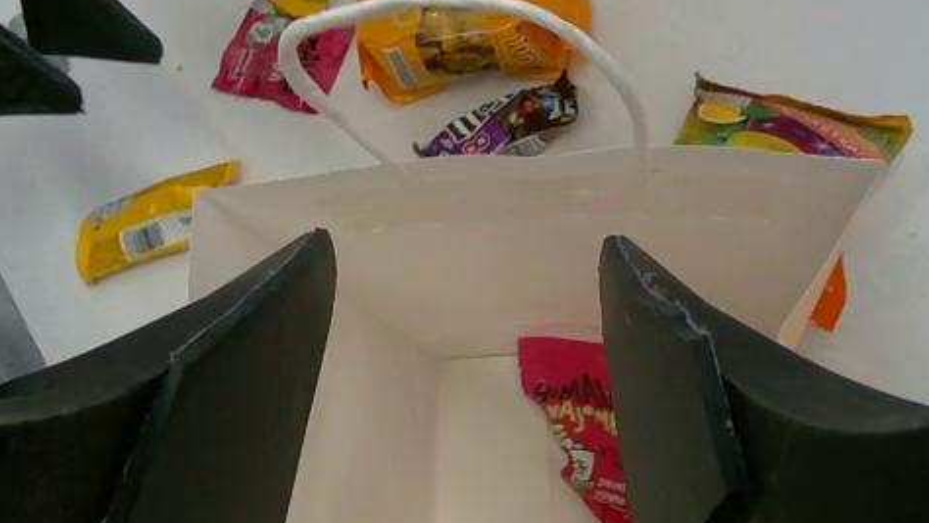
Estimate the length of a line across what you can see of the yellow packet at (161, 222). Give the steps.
Physical size ~ 5.3 cm
Endpoints: (149, 187), (173, 254)
Size in the image = sqrt((173 - 149)**2 + (254 - 187)**2) = 71 px
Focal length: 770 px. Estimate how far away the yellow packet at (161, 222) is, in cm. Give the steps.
Depth = focal length * physical size / size in the image = 770 * 5.3 / 71 = 57.5 cm
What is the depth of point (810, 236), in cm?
24.5
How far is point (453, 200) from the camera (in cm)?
25.9
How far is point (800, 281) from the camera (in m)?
0.26
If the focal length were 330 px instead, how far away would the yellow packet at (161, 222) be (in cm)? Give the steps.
Depth = focal length * physical size / size in the image = 330 * 5.3 / 71 = 24.6 cm
